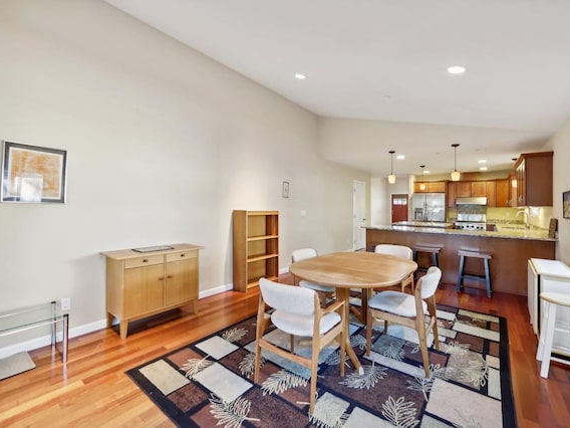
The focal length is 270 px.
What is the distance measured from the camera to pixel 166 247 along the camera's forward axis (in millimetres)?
3231

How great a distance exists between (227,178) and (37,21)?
2453mm

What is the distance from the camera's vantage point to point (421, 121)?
14.3 feet

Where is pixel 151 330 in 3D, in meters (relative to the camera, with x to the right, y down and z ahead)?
(-1.39, 1.21, 2.88)

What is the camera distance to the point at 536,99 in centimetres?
266

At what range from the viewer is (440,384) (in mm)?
1918

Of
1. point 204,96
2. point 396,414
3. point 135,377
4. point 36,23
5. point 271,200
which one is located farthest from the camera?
point 271,200

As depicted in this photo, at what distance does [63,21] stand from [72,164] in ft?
4.34

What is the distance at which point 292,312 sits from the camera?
5.90 ft

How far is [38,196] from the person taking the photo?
251cm

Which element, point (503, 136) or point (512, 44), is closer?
point (512, 44)

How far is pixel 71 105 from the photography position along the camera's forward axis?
2.69m

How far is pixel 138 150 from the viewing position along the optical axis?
10.4ft

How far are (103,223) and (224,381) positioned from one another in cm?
205

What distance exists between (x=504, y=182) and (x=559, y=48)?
6.85 metres

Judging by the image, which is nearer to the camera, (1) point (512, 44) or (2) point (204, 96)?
(1) point (512, 44)

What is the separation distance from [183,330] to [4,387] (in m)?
1.29

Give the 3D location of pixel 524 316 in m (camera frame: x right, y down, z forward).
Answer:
(2.81, 1.21, 3.09)

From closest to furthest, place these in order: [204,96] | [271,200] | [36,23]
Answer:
[36,23] → [204,96] → [271,200]

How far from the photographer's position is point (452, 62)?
7.50 ft

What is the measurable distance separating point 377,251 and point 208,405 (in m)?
2.55

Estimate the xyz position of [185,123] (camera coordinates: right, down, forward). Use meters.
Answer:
(-1.31, -1.20, 3.63)

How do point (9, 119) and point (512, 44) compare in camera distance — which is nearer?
point (512, 44)
